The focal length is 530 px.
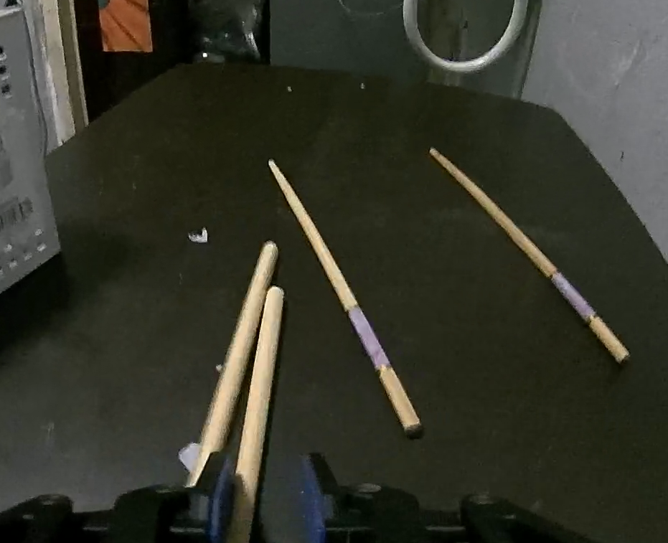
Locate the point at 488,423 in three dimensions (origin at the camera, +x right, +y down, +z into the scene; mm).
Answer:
(64, 60, 203)

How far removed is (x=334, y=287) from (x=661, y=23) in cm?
35.8

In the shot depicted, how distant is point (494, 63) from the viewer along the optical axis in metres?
0.751

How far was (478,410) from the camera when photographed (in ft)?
0.682

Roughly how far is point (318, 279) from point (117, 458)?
0.138m

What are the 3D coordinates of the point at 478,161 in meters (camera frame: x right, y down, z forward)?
(0.121, -0.093, 0.427)

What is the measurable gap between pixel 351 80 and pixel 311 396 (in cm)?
47.6

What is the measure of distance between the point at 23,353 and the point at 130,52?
1708 millimetres

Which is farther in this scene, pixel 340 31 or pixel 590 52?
pixel 340 31

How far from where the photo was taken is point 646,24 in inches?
14.54

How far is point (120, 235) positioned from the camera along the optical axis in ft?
0.974

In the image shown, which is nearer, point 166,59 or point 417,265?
point 417,265

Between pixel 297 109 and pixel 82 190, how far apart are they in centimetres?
23.0

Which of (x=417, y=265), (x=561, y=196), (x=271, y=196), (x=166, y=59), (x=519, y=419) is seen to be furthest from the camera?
(x=166, y=59)

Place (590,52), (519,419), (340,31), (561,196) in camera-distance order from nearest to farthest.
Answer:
(519,419) < (561,196) < (590,52) < (340,31)

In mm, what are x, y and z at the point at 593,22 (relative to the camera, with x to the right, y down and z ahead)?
(290, -279, 490)

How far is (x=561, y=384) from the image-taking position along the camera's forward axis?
0.225m

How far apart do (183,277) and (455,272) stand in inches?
5.74

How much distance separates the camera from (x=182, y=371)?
0.212 m

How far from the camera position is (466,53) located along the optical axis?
2.661 feet

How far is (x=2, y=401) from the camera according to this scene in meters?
0.187

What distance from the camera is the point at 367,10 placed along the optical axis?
1.085 m

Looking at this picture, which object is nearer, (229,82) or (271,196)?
(271,196)
